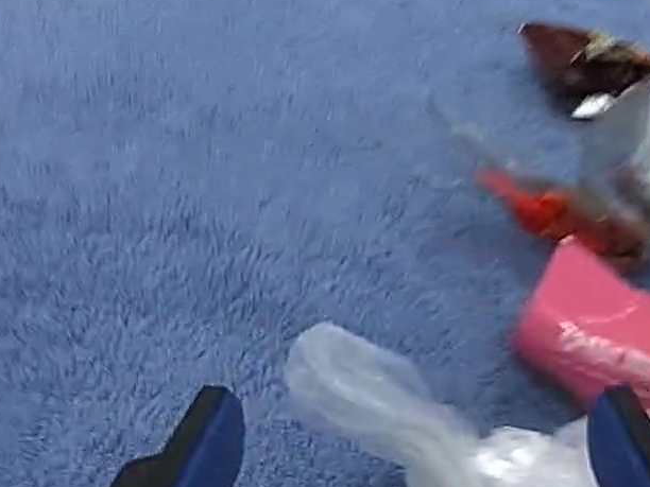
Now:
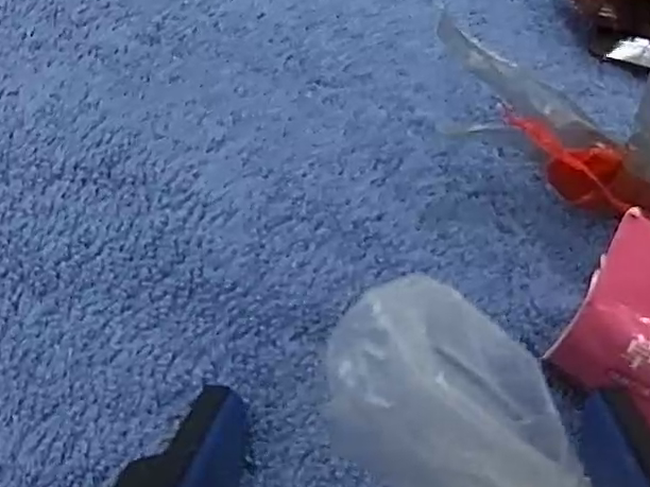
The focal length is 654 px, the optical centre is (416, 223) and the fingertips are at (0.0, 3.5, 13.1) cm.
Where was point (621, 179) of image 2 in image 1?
[568, 217]
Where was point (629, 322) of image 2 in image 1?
[563, 318]
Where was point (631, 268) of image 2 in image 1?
[565, 281]
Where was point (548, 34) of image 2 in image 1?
[522, 98]
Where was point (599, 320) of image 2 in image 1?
[540, 318]
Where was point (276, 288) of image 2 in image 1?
[314, 305]
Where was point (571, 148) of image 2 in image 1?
[528, 195]
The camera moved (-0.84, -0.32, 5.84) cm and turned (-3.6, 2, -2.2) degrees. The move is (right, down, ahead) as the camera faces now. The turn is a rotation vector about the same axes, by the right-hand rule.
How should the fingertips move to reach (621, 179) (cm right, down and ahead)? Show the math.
In image 1: (568, 217)
Lens distortion: small
Without the rotation = (568, 217) rotated by (3.6, -2, 2.2) degrees = (545, 181)
Shift in x = 545 - 621 = -76 px
Pixels from centre = 545 - 416 = 129 px
Depth = (focal length × move right - pixels from centre × move ahead) / shift = (654 × (-0.84) - 129 × 5.84) / (-76) = (-549.36 - 753.36) / (-76) = -1302.72 / (-76) = 17.1 cm
Right of the camera ≈ 5.6 cm
Down from the camera ≈ -1.2 cm
Offset = (right, down, depth) - fingertips = (5.6, -1.2, 17.1) - (0.0, 3.5, 13.1) = (5.6, -4.7, 4.0) cm
Would the fingertips close on that exact spot? no
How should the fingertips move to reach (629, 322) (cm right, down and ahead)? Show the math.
In image 1: (563, 318)
Lens distortion: small
Without the rotation = (563, 318) rotated by (3.6, -2, 2.2) degrees = (535, 281)
Shift in x = 535 - 629 = -94 px
Pixels from centre = 535 - 416 = 119 px
Depth = (focal length × move right - pixels from centre × move ahead) / shift = (654 × (-0.84) - 119 × 5.84) / (-94) = (-549.36 - 694.96) / (-94) = -1244.32 / (-94) = 13.2 cm
Right of the camera ≈ 4.5 cm
Down from the camera ≈ 2.1 cm
Offset = (right, down, depth) - fingertips = (4.5, 2.1, 13.2) - (0.0, 3.5, 13.1) = (4.5, -1.4, 0.1) cm
Would the fingertips close on that exact spot? maybe
